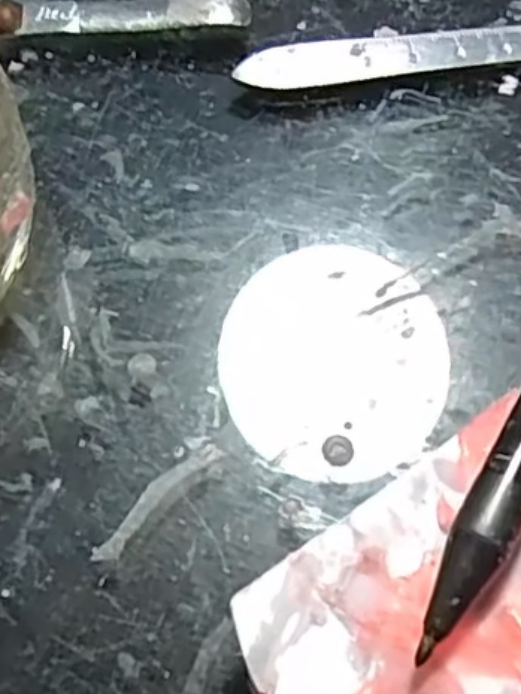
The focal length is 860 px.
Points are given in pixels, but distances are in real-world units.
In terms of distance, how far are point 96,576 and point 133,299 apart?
4.8cm

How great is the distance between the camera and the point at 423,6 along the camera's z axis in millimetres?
190

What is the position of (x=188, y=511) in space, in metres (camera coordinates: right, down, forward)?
(-0.011, 0.025, 0.137)

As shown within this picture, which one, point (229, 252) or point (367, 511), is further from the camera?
point (229, 252)

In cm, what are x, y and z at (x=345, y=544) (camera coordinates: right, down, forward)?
(1.3, 2.9, 13.1)

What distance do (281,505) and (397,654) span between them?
27 millimetres

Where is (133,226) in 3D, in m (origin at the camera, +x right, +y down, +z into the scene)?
(-0.024, -0.023, 0.164)

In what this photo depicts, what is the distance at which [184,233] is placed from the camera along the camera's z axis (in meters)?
0.16

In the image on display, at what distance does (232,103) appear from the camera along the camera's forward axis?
176 millimetres

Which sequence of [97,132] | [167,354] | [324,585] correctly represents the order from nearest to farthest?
[324,585], [167,354], [97,132]

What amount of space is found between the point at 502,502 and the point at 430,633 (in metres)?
0.02

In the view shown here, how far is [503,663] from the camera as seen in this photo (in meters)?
0.13

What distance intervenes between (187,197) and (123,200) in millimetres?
12

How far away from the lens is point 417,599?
0.13m

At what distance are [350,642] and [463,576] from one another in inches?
0.71

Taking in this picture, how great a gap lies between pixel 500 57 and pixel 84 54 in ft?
0.30

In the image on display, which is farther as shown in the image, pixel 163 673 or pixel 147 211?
pixel 147 211

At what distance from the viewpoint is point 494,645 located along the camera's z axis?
0.415ft

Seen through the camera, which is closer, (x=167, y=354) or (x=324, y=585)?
(x=324, y=585)

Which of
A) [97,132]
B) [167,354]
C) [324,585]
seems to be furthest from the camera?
[97,132]

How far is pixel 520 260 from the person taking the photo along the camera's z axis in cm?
16.3

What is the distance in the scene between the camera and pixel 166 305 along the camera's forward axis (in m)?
0.16

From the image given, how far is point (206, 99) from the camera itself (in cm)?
17.6
